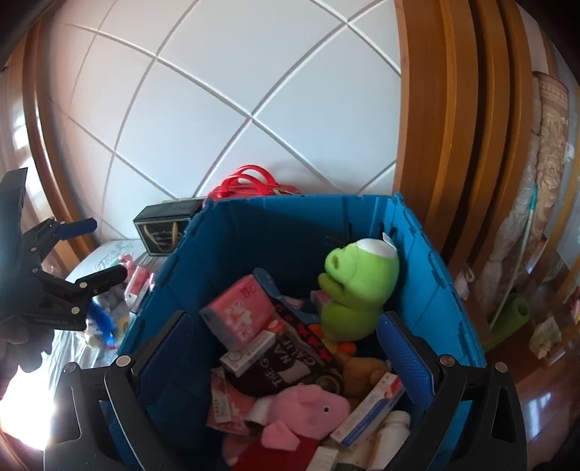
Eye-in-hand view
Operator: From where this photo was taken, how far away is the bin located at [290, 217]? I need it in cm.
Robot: 47.1 centimetres.
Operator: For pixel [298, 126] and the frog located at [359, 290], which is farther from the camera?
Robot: Pixel [298, 126].
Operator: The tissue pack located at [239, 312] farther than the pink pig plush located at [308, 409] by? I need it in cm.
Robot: 11.1 centimetres.
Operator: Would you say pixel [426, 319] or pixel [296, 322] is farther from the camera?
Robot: Pixel [296, 322].
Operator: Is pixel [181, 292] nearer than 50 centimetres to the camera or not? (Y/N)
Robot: Y.
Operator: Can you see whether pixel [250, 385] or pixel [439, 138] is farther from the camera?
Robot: Pixel [439, 138].
